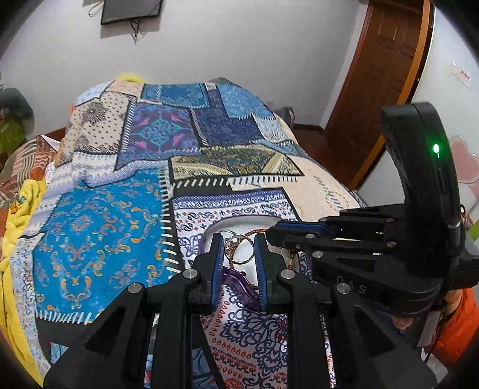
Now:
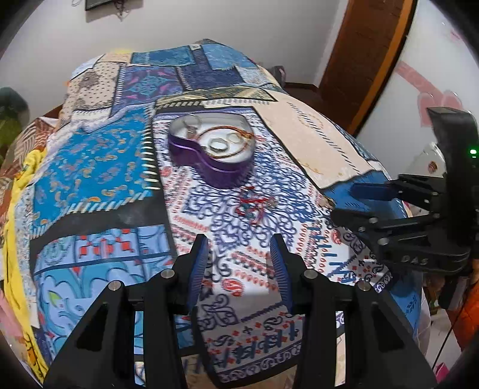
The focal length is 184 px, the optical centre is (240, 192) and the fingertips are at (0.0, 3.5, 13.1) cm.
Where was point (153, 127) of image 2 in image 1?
[175, 220]
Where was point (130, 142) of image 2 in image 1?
[145, 230]
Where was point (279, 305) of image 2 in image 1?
out of view
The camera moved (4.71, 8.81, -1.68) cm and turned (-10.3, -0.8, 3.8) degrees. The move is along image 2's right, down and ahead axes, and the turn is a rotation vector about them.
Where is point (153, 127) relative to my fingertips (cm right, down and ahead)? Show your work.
Same point in image 1: (175, 220)
Lens distortion: too large to triangulate
Estimated depth: about 21.9 cm
Right of the camera: about -11.7 cm
Down from the camera: about -8.8 cm
Offset = (right, down, depth) - fingertips = (-11.7, -8.8, 21.9) - (0.0, 3.5, 13.1) = (-11.7, -12.3, 8.8) cm
Between the fingers? no
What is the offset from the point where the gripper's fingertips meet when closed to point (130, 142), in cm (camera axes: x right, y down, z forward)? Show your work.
Same point in image 1: (145, 230)
Lens distortion: too large to triangulate
Estimated depth: about 22.1 cm
Right of the camera: about -15.6 cm
Down from the camera: about -7.1 cm
Offset = (right, down, depth) - fingertips = (-15.6, -7.1, 22.1) - (0.0, 3.5, 13.1) = (-15.6, -10.6, 9.0) cm
Between the fingers? no
